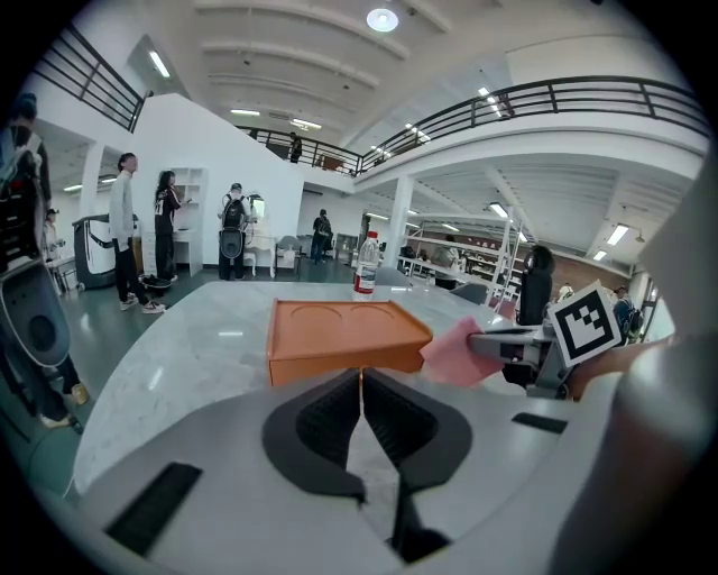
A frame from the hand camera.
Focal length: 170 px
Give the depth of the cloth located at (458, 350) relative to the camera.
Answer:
Approx. 9.3 inches
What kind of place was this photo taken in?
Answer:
It was taken in a large indoor hall with an upper level behind railings.
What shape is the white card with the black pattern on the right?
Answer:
The white card is roughly square.
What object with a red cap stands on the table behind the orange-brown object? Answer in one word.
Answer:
Bottle
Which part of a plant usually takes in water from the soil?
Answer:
The roots
